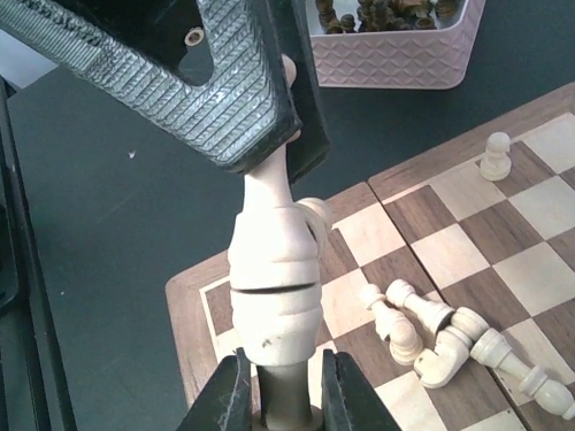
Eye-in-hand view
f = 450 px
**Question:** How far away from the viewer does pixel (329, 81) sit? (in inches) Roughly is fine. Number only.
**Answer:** 15

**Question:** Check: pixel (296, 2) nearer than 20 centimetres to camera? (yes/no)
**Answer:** Yes.

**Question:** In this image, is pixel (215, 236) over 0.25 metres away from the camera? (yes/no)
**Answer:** Yes.

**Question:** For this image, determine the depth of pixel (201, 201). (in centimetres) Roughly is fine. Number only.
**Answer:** 35

